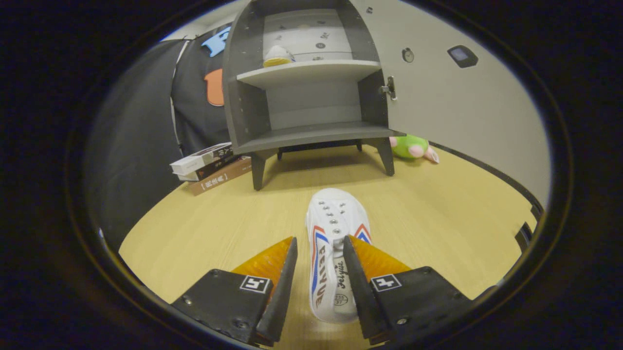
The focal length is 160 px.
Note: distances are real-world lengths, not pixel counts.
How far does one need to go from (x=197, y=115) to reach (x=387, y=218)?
0.517 m

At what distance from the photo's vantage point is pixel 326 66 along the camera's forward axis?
0.143 meters

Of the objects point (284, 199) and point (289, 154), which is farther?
point (289, 154)

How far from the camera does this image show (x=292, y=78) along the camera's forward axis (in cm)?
18.3

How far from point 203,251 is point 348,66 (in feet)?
0.879

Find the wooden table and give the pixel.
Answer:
(438, 218)

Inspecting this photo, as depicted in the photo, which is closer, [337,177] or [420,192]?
[420,192]

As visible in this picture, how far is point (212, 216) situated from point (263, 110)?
0.668ft

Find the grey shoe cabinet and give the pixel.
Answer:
(311, 131)

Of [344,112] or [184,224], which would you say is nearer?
[184,224]

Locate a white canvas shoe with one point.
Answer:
(336, 228)

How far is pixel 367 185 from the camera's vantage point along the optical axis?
0.570 ft

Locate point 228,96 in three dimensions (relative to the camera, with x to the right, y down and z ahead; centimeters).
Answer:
(-9.3, -10.4, 12.7)

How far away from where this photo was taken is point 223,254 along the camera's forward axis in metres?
0.097

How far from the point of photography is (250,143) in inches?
6.45

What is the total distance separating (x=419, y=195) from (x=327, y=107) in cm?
23.1

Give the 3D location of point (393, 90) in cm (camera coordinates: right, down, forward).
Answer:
(7.8, -10.6, 12.2)

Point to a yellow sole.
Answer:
(276, 62)

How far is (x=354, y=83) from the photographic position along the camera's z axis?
23.8 centimetres

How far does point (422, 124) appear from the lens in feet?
0.323

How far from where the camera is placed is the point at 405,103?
4.41 inches
